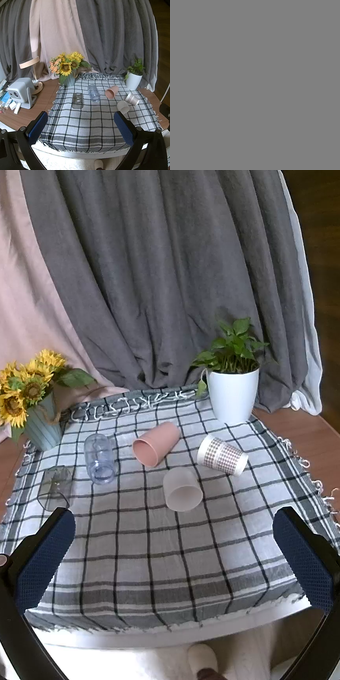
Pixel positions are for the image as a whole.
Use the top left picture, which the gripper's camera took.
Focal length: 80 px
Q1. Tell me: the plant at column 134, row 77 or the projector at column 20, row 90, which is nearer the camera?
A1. projector

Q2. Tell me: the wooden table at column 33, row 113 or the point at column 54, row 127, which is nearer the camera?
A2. point at column 54, row 127

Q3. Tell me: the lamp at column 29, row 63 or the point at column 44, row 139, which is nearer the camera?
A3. point at column 44, row 139

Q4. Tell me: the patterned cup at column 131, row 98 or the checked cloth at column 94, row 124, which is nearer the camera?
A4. checked cloth

